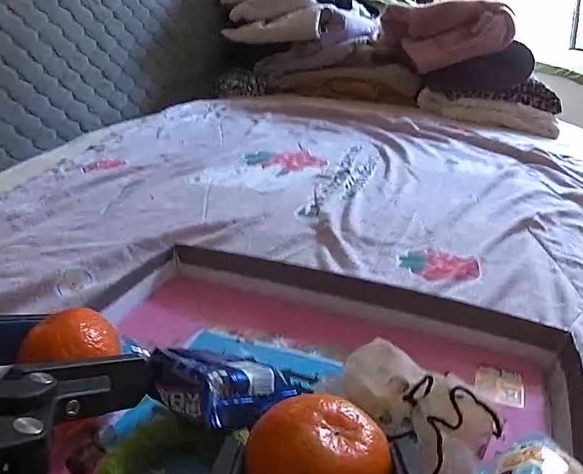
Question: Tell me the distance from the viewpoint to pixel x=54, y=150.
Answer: 0.778 m

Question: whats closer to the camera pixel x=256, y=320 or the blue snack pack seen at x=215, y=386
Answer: the blue snack pack seen at x=215, y=386

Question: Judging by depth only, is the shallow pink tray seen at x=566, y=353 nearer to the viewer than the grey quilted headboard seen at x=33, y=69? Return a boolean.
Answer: true

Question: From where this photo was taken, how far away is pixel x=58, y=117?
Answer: 0.851 m

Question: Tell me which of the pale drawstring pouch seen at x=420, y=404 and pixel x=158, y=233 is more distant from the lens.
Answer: pixel x=158, y=233

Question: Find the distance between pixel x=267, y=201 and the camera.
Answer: 0.491 m

